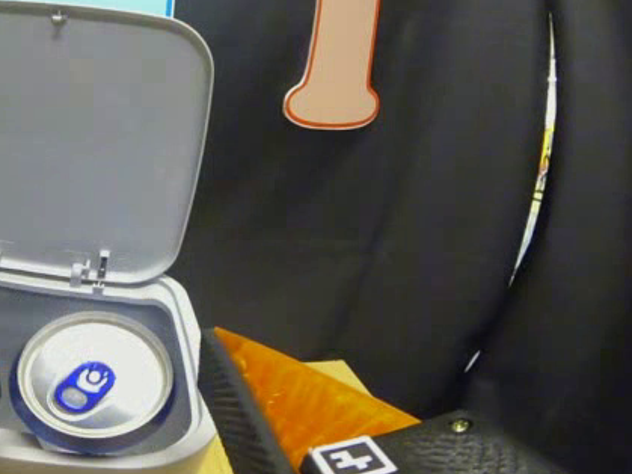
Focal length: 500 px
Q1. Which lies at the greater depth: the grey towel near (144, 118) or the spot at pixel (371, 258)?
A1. can't see any grey towel

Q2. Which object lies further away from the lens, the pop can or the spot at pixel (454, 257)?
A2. the spot at pixel (454, 257)

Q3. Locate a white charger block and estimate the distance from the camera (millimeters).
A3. no white charger block visible

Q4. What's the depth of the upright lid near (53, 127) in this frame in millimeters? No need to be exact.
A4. around 241 millimeters

